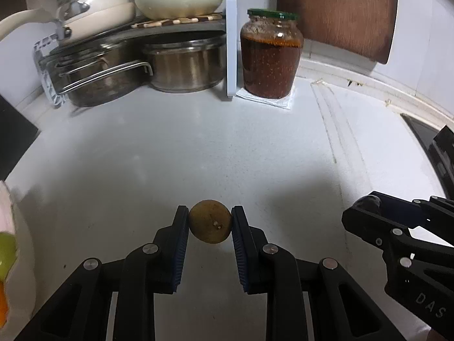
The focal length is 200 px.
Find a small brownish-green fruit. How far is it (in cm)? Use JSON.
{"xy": [209, 225], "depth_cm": 10.6}
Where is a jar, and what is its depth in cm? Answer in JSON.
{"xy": [271, 54], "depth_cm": 24.8}
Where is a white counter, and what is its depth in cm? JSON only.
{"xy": [180, 151], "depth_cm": 23.1}
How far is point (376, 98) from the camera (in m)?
0.341
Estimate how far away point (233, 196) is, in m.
0.186
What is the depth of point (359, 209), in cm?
10.4
